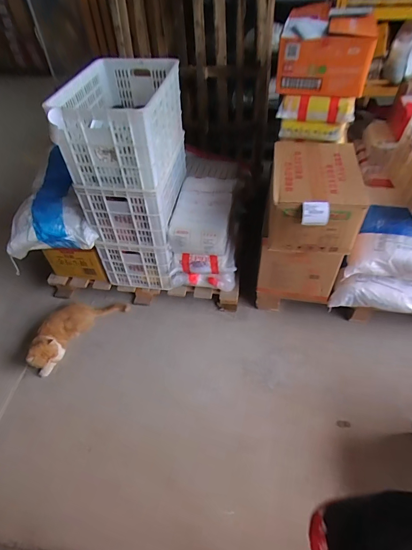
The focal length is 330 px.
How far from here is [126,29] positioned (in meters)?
2.303

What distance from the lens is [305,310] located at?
1.541m

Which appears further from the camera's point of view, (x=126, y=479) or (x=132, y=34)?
(x=132, y=34)

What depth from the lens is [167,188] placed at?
1.349 meters

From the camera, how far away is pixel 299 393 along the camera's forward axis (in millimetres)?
1362

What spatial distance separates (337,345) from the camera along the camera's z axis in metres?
1.474

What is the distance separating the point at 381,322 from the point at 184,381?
0.952m

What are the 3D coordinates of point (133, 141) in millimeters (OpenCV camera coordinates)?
(-244, -449, 1110)

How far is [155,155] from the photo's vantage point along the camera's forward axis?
1188 millimetres

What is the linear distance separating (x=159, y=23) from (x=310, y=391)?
2445mm

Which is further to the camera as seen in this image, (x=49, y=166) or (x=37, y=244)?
(x=49, y=166)

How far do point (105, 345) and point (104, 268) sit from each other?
1.199ft

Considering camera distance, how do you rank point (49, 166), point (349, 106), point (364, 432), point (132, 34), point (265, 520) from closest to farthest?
1. point (265, 520)
2. point (364, 432)
3. point (349, 106)
4. point (49, 166)
5. point (132, 34)

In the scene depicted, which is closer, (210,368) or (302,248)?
(302,248)

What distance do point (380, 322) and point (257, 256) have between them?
2.397 ft

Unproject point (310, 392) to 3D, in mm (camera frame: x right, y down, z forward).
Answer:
(429, 484, 1360)

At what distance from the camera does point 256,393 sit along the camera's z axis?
138.1 centimetres

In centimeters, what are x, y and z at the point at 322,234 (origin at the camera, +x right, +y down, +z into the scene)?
(40.8, -14.1, 115.2)

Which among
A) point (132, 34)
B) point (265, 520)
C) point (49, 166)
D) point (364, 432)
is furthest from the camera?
point (132, 34)

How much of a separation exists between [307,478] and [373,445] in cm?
27.8

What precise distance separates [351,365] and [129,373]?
0.972m

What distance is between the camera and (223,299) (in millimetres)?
1601

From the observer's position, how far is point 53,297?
5.913 feet
